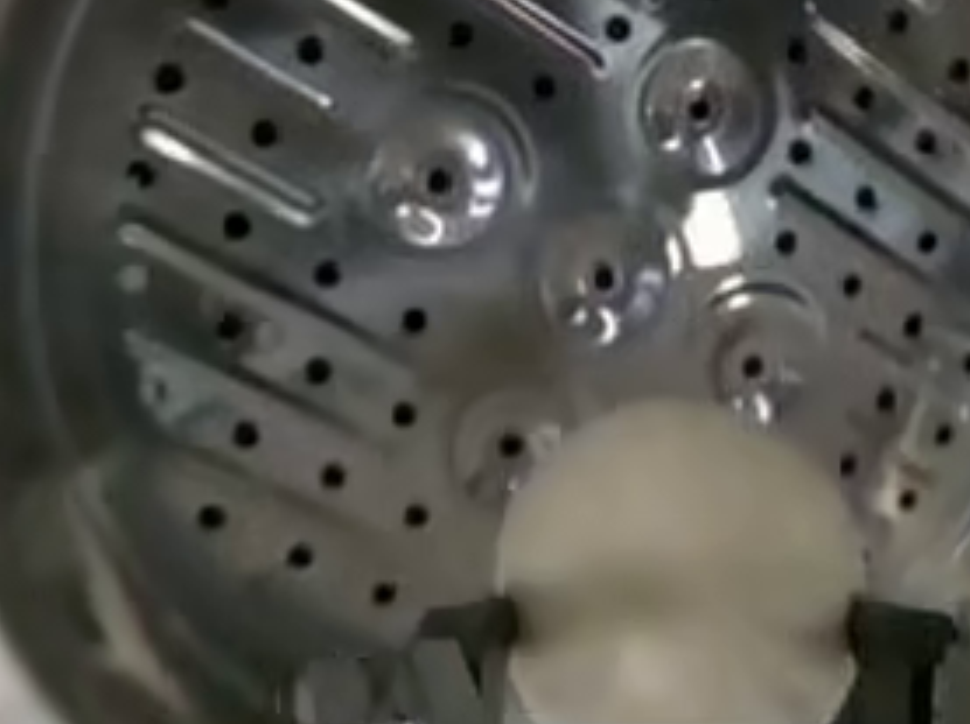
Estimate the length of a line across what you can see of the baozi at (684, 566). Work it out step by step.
Physical size: about 7.6 cm
Edge pixels: (495, 566), (863, 566)
Size in the image = 863 - 495 = 368 px
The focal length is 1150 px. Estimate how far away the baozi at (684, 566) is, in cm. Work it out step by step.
Depth = focal length * physical size / size in the image = 1150 * 7.6 / 368 = 23.8 cm
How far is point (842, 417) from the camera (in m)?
0.329
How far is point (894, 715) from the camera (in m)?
0.202
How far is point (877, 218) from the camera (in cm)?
32.3
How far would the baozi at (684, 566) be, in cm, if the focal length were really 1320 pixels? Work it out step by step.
Depth = focal length * physical size / size in the image = 1320 * 7.6 / 368 = 27.3 cm
